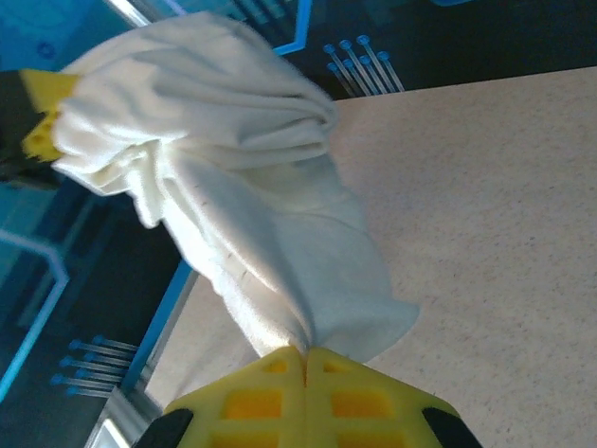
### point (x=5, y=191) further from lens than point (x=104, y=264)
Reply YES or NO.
NO.

